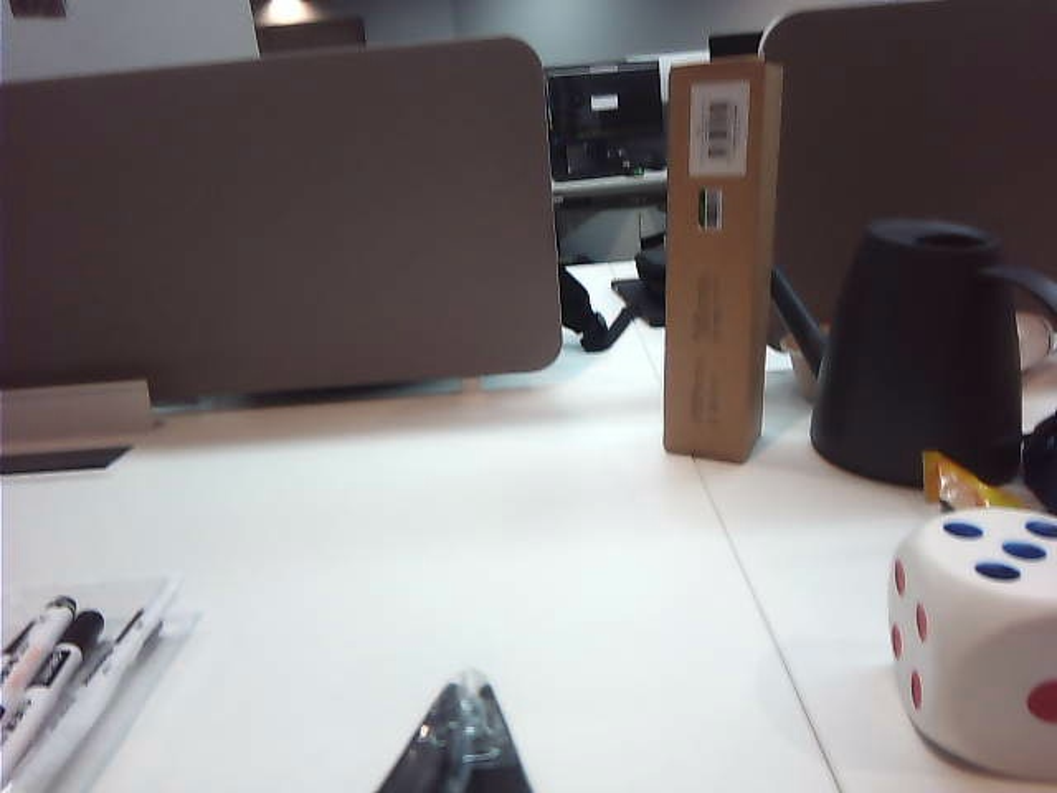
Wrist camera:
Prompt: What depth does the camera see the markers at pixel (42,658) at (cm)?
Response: 39.0 centimetres

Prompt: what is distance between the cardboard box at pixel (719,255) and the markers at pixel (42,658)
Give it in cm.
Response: 48.3 centimetres

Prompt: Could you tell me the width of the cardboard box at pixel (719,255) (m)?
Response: 0.079 metres

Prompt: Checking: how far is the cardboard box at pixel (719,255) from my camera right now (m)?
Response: 0.548 metres

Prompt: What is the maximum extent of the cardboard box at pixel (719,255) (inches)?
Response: 11.4 inches

